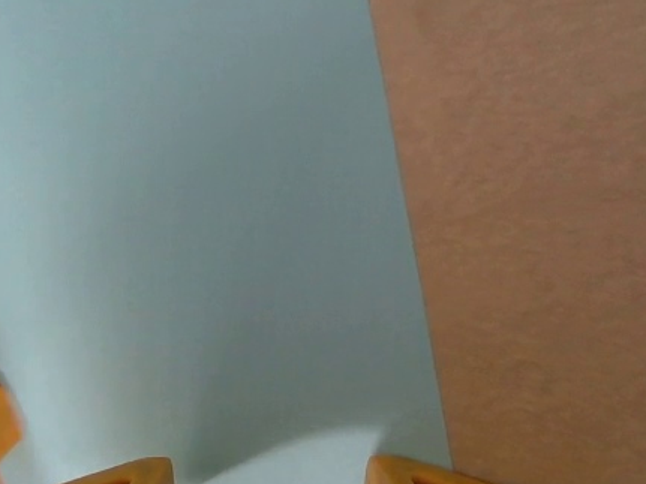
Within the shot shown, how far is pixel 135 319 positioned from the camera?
4.60 inches

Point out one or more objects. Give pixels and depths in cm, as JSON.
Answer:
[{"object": "sheet", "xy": [141, 185], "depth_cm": 10.2}]

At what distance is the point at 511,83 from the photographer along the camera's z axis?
6.3cm

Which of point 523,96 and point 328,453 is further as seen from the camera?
point 328,453

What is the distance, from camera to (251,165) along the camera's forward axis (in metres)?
0.086

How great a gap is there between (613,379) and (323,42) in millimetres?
51

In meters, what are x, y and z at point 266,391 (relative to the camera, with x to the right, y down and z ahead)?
(-0.010, 0.026, 0.099)

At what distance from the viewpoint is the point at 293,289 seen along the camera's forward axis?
88 millimetres

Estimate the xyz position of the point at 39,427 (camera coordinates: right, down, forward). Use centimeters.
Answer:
(-8.5, 5.6, 16.7)

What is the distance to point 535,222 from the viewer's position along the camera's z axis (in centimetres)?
6.6

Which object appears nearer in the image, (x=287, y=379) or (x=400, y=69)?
(x=400, y=69)

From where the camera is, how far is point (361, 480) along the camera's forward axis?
3.65 inches

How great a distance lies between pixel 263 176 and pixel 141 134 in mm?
27

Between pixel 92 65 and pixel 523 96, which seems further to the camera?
pixel 92 65

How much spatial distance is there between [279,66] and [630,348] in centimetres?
5.3

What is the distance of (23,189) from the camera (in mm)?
128

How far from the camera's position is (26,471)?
7.39 inches

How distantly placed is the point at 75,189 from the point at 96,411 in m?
0.059
